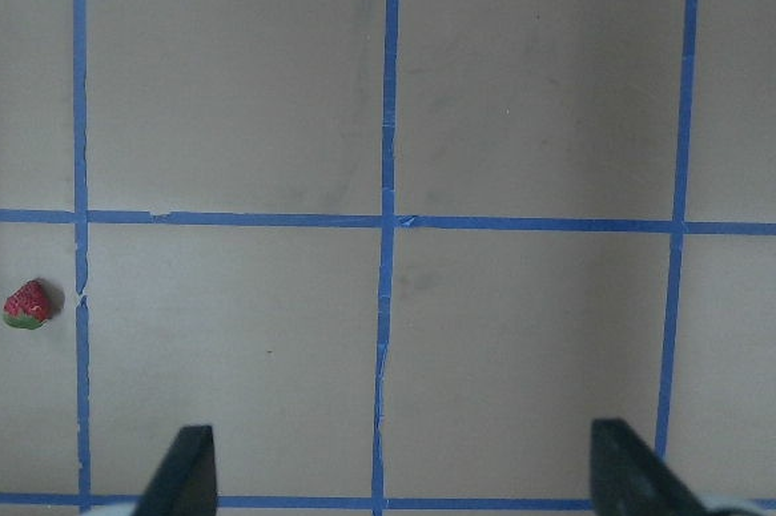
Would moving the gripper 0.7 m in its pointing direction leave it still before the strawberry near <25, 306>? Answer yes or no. no
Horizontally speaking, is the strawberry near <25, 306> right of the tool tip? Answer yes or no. no
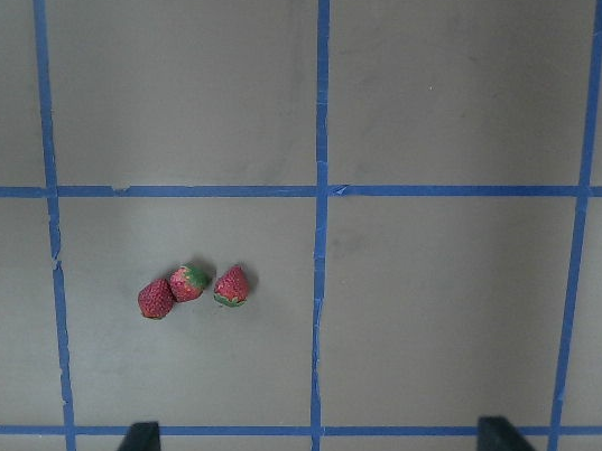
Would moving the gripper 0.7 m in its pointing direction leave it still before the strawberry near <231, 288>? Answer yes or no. no
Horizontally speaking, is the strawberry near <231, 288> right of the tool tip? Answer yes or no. no
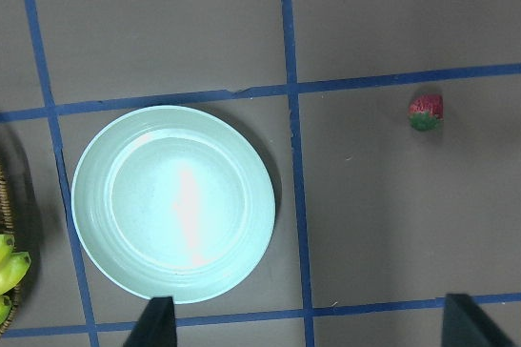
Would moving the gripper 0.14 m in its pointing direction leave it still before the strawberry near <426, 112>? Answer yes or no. yes
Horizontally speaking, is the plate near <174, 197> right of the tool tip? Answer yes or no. no
